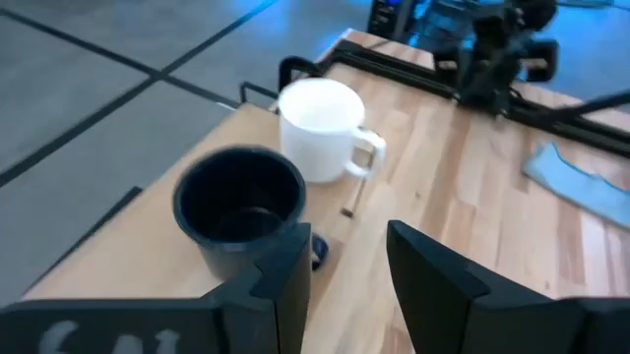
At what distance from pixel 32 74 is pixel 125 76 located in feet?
1.823

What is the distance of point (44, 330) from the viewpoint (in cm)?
3.6

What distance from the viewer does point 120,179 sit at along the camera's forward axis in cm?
154.9

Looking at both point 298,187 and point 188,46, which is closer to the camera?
point 298,187

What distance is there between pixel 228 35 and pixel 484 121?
2317 millimetres

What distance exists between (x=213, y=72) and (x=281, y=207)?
6.971ft

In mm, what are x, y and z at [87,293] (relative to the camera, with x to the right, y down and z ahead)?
(-205, 101, 280)

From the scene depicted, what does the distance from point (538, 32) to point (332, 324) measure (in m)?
0.577

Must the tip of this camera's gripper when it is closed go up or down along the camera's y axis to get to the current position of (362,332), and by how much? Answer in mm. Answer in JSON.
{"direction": "down", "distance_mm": 183}

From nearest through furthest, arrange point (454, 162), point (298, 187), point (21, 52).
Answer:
point (298, 187) < point (454, 162) < point (21, 52)

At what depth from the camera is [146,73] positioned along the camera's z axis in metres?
2.129

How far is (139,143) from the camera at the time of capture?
1.710 metres

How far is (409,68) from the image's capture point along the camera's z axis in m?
0.843

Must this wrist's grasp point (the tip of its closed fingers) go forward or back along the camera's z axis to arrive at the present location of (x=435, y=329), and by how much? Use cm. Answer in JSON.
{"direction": "back", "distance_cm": 3.8}

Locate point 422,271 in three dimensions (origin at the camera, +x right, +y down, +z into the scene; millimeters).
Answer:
(25, 22, 77)

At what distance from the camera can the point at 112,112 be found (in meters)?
1.847

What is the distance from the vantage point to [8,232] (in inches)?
52.35

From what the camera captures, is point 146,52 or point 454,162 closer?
point 454,162

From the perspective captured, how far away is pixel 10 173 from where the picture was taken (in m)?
1.515

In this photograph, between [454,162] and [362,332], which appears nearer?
[362,332]

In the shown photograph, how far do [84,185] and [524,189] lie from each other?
1762mm

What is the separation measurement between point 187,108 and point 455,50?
1.728m

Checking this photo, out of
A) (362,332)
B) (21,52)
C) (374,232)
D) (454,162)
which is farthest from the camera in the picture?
(21,52)

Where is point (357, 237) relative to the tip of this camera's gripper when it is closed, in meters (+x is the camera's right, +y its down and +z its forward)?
(0.053, 0.073, 0.403)

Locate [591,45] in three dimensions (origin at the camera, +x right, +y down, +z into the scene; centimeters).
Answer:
(254.7, -125.7, 294.6)

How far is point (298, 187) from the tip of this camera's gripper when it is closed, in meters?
0.165

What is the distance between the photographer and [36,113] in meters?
1.791
